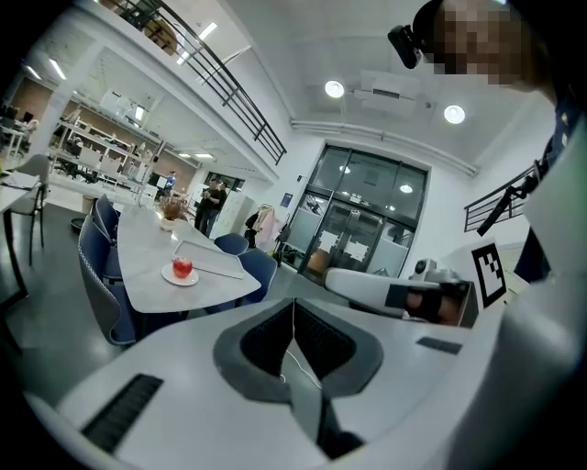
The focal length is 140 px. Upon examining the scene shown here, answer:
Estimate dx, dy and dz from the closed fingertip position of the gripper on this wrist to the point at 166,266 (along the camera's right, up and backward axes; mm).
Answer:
(-530, -86, -341)

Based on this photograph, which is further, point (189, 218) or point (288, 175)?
point (189, 218)

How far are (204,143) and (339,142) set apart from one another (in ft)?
14.444

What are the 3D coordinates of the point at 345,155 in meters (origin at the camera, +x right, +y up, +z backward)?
(1.794, 2.630, -4.187)

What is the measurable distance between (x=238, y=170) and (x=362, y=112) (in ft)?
16.283

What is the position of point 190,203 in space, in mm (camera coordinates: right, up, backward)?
(-5083, 1482, -5939)

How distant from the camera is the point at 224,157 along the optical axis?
14.278 ft

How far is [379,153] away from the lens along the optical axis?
3.615 m

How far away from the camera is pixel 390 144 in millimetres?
3281

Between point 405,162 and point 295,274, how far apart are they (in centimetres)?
485.5

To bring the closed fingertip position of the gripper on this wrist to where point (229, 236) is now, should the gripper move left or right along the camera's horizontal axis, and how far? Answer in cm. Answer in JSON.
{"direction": "left", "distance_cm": 67.7}

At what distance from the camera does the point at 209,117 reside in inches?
79.06

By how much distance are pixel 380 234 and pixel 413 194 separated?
65.54 inches

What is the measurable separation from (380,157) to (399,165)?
2.198 feet

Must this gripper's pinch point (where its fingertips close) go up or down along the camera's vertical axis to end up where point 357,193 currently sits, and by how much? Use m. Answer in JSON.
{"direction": "up", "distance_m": 1.252}

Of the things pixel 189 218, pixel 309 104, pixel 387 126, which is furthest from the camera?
pixel 189 218

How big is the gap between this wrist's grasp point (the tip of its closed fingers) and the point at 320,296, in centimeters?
337.7

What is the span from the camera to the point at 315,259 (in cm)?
399.7

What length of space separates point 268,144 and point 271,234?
112.48 inches

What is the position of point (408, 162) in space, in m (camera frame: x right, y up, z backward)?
(3.566, 2.155, -3.253)

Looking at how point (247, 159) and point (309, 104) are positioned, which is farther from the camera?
point (309, 104)

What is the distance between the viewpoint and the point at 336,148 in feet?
14.204

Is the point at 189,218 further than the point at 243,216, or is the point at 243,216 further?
the point at 189,218

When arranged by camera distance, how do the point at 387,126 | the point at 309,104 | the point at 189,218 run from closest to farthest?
the point at 387,126
the point at 309,104
the point at 189,218

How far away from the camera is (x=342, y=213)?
3.918 metres

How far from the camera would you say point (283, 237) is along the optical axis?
3.678 meters

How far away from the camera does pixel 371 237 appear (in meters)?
3.538
